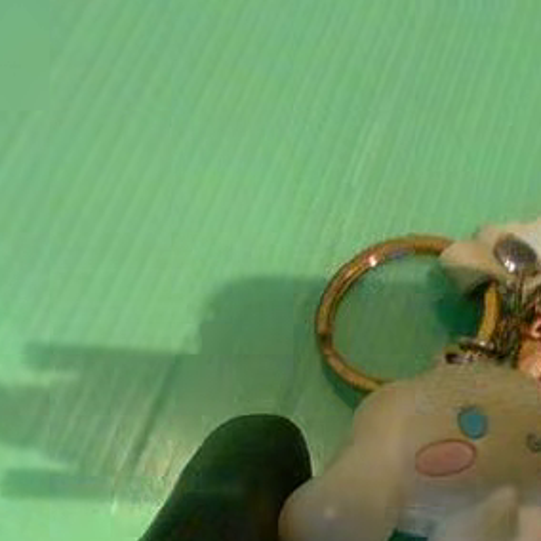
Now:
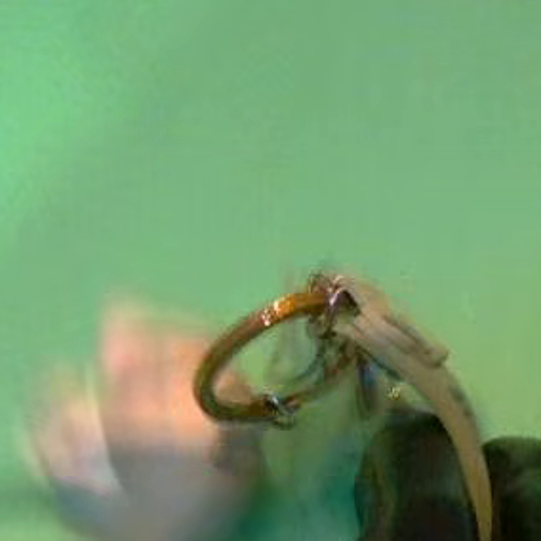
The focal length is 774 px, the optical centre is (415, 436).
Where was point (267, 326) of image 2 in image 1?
moved
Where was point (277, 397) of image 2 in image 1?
moved
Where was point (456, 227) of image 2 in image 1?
out of view
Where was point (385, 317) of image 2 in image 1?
moved
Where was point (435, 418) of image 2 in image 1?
on the gripper
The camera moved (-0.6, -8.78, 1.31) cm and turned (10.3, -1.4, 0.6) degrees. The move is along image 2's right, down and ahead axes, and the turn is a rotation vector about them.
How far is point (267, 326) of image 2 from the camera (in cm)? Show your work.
In image 1: it moved, so can't triangulate
Depth ~ 10.6 cm
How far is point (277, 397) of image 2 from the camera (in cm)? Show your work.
In image 1: it moved, so can't triangulate
Depth ~ 11.9 cm
